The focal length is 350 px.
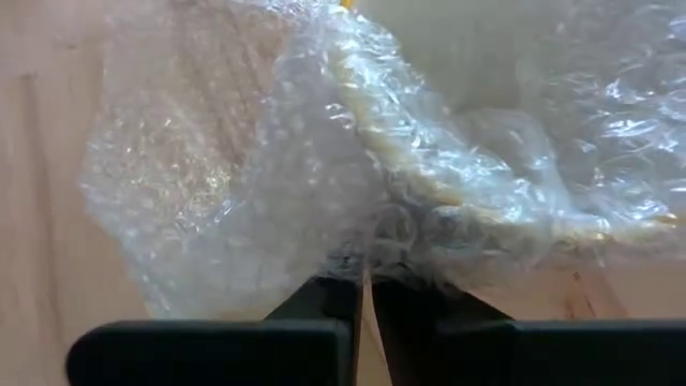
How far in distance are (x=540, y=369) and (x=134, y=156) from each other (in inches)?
7.48

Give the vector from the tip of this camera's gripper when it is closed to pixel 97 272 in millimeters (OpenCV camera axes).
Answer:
(-123, 17, 47)

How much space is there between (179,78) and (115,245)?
0.304 feet

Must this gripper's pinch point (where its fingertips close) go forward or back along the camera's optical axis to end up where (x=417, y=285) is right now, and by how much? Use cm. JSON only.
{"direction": "back", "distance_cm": 3.8}

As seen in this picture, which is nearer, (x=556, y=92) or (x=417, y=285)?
(x=417, y=285)

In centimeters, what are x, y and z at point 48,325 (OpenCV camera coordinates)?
(-11.5, 5.1, 13.4)

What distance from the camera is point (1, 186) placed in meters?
0.154

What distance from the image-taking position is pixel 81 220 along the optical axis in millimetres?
164

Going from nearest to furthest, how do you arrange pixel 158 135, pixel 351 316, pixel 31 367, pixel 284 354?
pixel 284 354
pixel 351 316
pixel 31 367
pixel 158 135

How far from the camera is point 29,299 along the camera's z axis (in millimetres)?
137

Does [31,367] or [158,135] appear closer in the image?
[31,367]

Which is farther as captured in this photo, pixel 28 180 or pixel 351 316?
pixel 28 180

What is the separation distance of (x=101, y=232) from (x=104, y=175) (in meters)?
0.028

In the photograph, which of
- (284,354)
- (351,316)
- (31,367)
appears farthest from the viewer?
(31,367)

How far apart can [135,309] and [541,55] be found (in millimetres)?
232

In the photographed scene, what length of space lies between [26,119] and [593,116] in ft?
0.901

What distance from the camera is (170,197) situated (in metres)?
0.166

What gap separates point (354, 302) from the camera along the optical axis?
0.066 metres

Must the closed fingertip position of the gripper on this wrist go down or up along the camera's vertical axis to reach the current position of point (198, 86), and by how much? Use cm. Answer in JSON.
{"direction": "up", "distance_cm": 7.7}

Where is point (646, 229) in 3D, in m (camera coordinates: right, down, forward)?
(0.130, 0.015, 0.148)

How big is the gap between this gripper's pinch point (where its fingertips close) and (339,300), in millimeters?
46

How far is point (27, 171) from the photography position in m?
0.158

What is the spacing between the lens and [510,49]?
0.182 meters

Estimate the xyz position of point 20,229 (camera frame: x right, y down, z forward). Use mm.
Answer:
(-138, 15, 147)

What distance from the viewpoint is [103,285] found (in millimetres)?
155

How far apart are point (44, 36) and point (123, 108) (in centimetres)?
5.9

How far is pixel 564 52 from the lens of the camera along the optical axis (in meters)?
0.180
